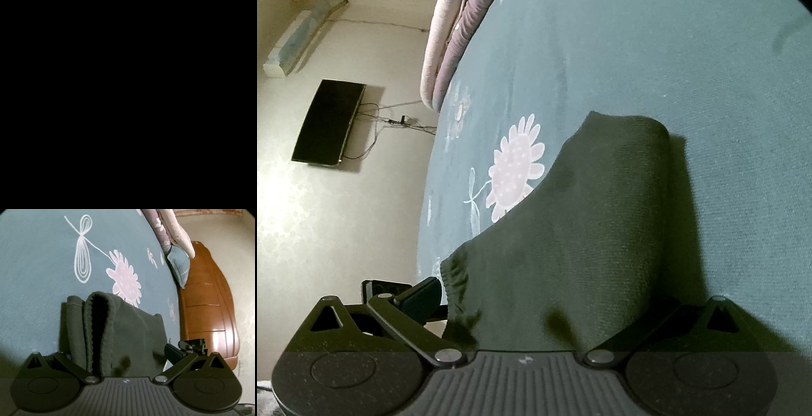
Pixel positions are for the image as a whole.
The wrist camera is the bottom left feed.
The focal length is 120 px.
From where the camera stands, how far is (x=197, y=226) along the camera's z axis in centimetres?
160.2

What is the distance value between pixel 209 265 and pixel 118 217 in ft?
4.644

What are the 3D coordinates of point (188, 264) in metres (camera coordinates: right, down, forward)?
(0.619, -0.515, 0.989)

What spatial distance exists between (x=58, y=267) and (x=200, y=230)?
2679 millimetres

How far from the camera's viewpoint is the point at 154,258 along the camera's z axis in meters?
0.521

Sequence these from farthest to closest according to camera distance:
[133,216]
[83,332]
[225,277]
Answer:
[225,277] → [133,216] → [83,332]

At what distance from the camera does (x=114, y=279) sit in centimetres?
21.3

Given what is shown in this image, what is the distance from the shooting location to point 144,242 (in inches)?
16.98

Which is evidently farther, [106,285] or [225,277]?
[225,277]

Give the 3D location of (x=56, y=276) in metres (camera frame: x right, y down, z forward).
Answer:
(-0.078, -0.045, 0.112)

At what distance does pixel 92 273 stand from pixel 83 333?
0.318 ft

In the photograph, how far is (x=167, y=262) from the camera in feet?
3.026

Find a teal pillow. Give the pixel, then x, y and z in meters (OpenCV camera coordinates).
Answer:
(180, 268), at (0.479, -0.430, 0.921)

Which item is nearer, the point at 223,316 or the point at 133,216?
the point at 133,216

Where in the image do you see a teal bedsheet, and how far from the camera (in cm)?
(40,265), 9.2 cm

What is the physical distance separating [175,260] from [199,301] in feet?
1.536

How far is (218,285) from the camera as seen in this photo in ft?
3.279

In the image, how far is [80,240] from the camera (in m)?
0.142

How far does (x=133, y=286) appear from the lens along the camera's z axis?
0.277m
